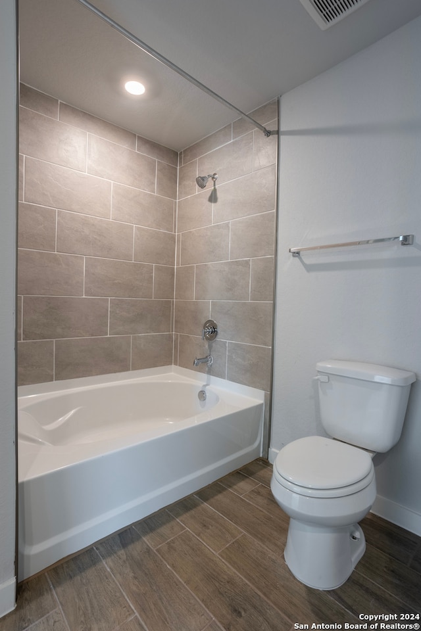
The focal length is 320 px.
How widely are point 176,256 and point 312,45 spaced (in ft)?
5.62

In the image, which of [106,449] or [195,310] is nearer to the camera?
[106,449]

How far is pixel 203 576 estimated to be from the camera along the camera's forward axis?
1293 millimetres

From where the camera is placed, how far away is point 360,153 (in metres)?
1.71

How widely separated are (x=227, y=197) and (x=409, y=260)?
4.45 ft

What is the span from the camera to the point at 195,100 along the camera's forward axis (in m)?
2.13

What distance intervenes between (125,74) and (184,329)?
1.82 metres

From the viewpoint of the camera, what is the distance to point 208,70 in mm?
1868

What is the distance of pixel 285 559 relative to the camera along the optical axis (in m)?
1.37

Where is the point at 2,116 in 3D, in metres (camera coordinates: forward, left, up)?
(1.07, 0.70, 0.67)

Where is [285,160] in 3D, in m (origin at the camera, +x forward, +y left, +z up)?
(2.07, -0.48, 1.00)

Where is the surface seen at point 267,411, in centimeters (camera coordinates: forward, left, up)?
(217, -39, -65)

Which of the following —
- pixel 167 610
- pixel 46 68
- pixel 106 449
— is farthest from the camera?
pixel 46 68

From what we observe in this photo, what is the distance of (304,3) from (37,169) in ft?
5.65

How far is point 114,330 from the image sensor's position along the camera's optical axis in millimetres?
2496

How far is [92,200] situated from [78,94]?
2.12 ft

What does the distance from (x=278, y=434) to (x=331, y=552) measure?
0.89 meters

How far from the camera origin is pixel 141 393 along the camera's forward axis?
8.39 feet

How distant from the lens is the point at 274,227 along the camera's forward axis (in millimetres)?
2113

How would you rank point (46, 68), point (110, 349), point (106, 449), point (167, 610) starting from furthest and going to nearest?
point (110, 349), point (46, 68), point (106, 449), point (167, 610)

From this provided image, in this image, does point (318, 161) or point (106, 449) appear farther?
point (318, 161)

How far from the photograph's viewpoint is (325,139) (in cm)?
185
